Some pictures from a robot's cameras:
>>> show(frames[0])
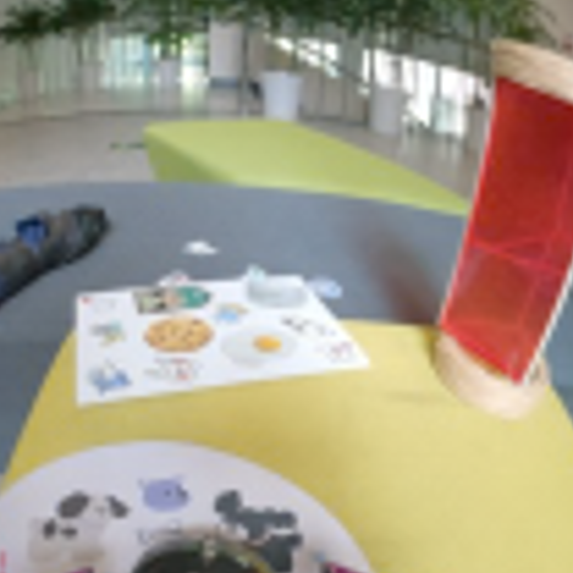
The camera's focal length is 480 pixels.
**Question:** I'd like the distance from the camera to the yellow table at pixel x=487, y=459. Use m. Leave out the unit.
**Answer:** 0.29

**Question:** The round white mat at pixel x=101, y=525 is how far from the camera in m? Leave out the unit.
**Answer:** 0.21

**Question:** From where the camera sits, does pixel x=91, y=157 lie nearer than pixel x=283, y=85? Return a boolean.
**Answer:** True

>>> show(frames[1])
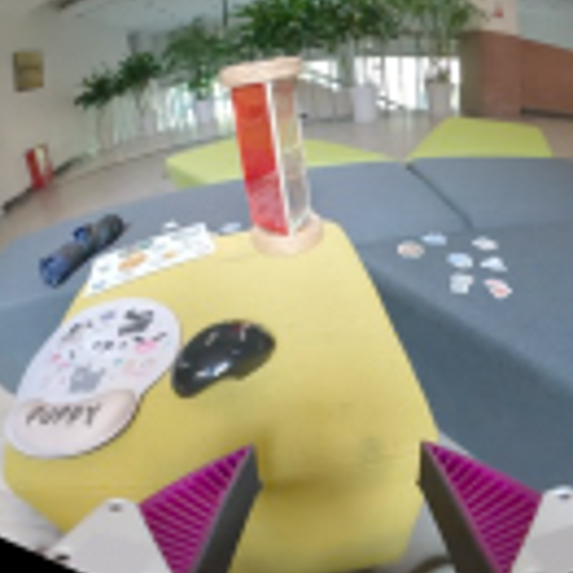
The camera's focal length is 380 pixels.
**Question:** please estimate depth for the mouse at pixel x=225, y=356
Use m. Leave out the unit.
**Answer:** 0.33

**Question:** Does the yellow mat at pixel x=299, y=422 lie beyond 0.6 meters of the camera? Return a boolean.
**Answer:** False

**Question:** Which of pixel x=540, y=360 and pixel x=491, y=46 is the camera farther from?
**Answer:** pixel x=491, y=46

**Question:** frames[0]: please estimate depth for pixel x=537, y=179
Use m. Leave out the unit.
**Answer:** 0.27

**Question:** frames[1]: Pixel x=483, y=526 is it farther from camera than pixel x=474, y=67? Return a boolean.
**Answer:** False

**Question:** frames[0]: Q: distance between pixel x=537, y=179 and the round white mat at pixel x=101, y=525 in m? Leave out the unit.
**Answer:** 0.33

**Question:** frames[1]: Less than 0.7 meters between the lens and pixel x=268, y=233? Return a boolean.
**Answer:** True

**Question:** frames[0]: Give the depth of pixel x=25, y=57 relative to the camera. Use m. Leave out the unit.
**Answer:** 5.15

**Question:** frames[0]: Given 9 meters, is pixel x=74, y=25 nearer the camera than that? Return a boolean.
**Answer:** True

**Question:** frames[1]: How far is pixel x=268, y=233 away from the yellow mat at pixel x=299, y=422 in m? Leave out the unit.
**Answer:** 0.30

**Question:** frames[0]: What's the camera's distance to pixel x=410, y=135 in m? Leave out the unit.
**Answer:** 4.33

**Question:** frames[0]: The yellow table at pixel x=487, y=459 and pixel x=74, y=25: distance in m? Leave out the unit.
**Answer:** 6.56

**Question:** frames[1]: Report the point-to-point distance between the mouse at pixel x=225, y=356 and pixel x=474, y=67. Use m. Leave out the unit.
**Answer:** 5.14

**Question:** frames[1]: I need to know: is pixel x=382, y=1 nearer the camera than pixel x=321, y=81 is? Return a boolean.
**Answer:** True

